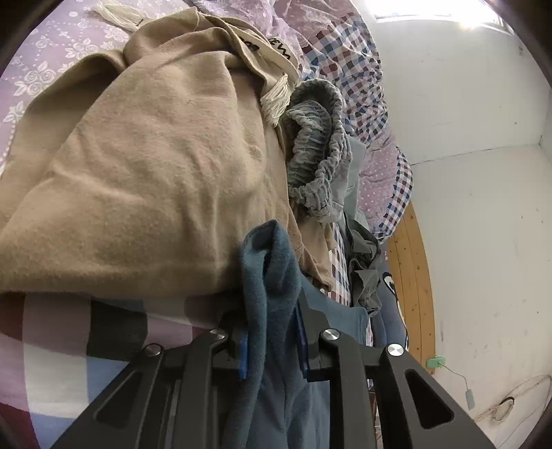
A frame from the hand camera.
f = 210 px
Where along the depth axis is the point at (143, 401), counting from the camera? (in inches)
1.6 inches
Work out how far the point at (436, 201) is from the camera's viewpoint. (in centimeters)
118.2 centimeters
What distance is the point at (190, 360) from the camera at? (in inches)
2.4 inches
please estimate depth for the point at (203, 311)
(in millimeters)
95 millimeters
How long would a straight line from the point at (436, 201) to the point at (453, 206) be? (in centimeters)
15.0 centimeters
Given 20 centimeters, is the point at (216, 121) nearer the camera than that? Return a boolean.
true
